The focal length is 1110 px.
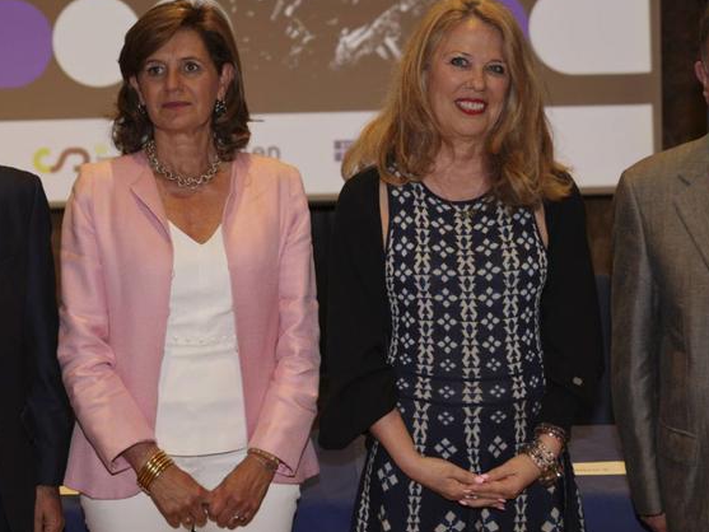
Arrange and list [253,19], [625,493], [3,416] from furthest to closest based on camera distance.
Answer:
1. [253,19]
2. [625,493]
3. [3,416]

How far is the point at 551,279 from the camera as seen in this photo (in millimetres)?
2354

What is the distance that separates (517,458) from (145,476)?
75 centimetres

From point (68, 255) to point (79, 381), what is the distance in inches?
11.1

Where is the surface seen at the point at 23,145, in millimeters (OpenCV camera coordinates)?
(-1480, -538, 4936)

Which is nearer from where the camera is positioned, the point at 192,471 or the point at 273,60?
the point at 192,471

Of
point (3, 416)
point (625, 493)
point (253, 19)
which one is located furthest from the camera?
point (253, 19)

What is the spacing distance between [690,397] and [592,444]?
1562 mm

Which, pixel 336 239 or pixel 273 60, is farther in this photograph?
pixel 273 60

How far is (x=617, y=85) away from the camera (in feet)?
16.5

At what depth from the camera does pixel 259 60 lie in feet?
16.2

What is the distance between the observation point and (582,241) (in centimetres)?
237

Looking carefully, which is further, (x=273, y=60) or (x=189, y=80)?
(x=273, y=60)

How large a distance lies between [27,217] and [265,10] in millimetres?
2747

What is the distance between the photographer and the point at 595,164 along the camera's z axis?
5.05 m

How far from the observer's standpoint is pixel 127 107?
253cm

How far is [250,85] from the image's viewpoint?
4.93 meters

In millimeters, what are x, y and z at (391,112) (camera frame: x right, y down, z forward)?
(81, -338, 2447)

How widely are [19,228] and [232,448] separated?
0.66m

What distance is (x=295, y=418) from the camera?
2350 millimetres

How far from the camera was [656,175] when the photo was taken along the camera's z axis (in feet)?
7.80

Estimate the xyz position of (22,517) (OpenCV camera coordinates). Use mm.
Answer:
(-697, 527, 2316)

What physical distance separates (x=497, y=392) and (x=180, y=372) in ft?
2.17
